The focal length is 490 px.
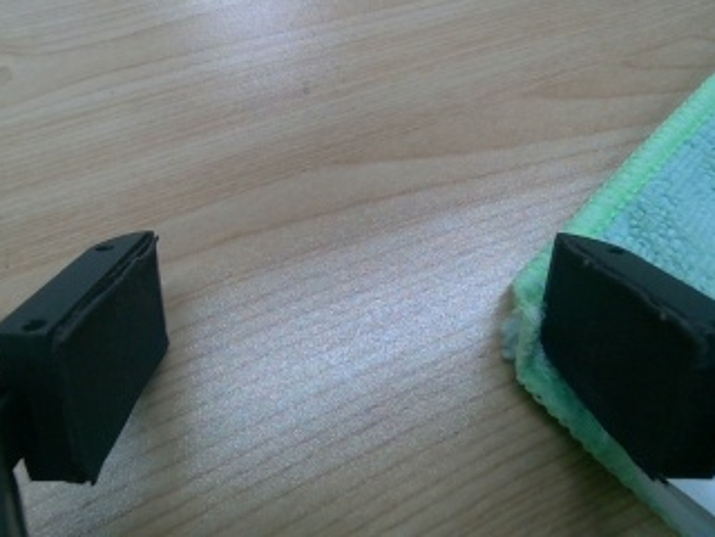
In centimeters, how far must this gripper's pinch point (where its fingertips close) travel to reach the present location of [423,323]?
1.7

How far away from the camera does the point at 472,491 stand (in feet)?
0.305

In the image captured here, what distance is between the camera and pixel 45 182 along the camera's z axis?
113mm

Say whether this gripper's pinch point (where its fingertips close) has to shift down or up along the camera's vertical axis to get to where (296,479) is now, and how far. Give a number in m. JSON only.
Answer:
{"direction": "down", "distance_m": 0.038}

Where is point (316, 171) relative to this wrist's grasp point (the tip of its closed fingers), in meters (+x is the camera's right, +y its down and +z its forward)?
(-0.012, -0.026, 0.009)

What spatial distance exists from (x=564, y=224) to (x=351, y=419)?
66 millimetres

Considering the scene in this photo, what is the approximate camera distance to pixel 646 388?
0.232 feet

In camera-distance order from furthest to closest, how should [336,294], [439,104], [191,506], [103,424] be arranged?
[439,104] → [336,294] → [191,506] → [103,424]

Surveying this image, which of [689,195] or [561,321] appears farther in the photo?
[689,195]

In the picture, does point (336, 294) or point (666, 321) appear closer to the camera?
point (666, 321)

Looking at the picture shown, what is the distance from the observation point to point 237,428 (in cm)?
9.4

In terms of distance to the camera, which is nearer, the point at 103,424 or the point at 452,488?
the point at 103,424

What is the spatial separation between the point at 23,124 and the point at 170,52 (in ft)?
0.144

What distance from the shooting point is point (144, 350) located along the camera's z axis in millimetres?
78

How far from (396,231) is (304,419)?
0.048 metres

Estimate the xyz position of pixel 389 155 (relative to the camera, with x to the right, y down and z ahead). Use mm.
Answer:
(8, -29, 125)

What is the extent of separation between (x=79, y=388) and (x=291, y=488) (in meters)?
0.046

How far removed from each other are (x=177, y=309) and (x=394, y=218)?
54mm

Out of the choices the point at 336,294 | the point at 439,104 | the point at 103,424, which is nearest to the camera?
the point at 103,424

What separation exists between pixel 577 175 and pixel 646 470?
7.8cm

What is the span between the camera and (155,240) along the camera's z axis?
83 mm

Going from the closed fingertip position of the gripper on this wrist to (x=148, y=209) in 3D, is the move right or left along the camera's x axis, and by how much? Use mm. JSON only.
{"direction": "left", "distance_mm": 51}

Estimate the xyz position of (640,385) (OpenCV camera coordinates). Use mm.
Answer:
(40, 17, 72)

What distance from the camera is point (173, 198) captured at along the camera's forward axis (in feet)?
0.375

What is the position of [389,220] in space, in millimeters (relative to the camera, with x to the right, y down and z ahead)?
(7, -11, 117)

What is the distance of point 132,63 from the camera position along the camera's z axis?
5.18 inches

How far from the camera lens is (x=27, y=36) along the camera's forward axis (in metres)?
0.133
